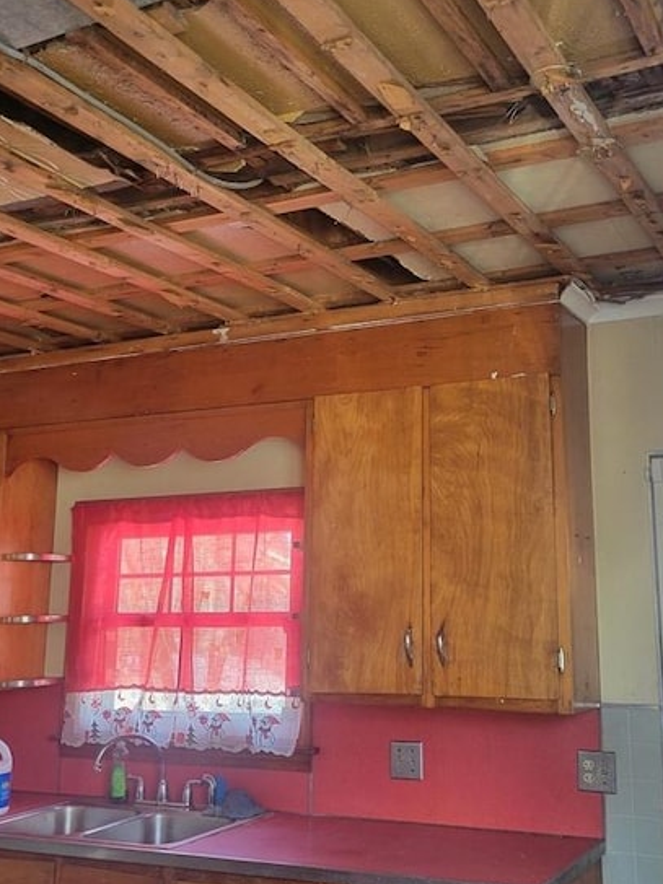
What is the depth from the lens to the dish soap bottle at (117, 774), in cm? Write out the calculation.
Opposite edges: (118, 739), (118, 802)
Physical size across the line of sight ~ 22.2 cm
Size in pixels = 802 - 739 = 63 px
Focal length ~ 970 px
Depth = focal length * physical size / size in pixels = 970 * 22.2 / 63 = 341.8 cm
